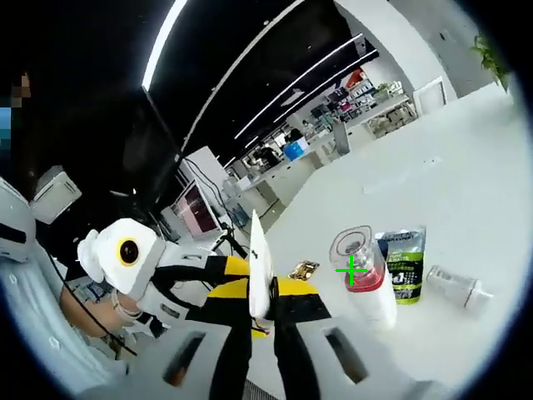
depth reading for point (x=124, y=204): 1.3 m
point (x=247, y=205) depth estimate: 4.1 m
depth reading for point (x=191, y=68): 1.9 m
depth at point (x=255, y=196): 4.1 m
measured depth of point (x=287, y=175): 3.0 m
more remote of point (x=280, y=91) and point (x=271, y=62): point (x=280, y=91)
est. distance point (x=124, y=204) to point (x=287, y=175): 2.5 m
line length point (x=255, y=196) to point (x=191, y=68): 3.0 m
